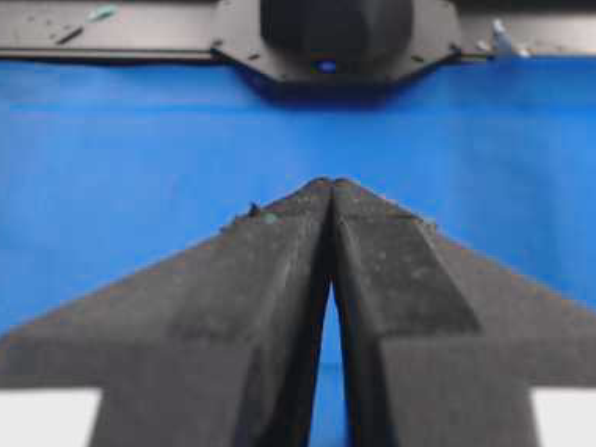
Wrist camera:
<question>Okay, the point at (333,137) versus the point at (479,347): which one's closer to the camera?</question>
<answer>The point at (479,347)</answer>
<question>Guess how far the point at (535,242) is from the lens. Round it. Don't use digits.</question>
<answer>Sixty-two centimetres</answer>
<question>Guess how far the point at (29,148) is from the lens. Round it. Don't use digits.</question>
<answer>Seventy centimetres</answer>
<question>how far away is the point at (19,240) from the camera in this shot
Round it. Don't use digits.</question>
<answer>Sixty-two centimetres</answer>
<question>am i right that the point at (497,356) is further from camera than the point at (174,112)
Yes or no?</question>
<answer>No</answer>
